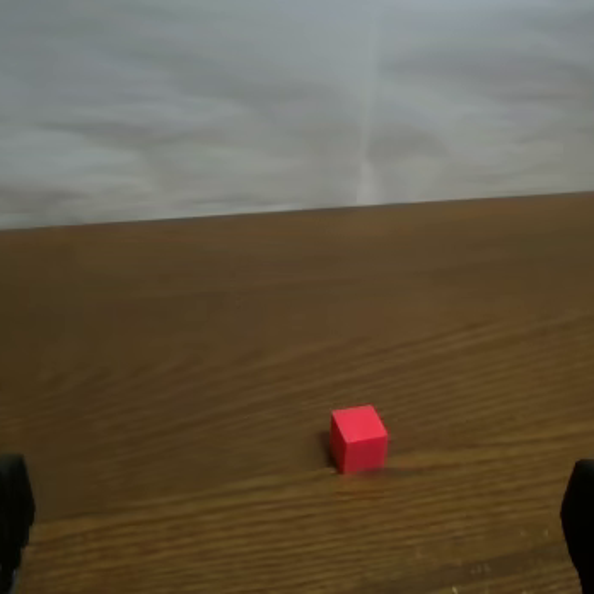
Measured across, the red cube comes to 3.3 cm.
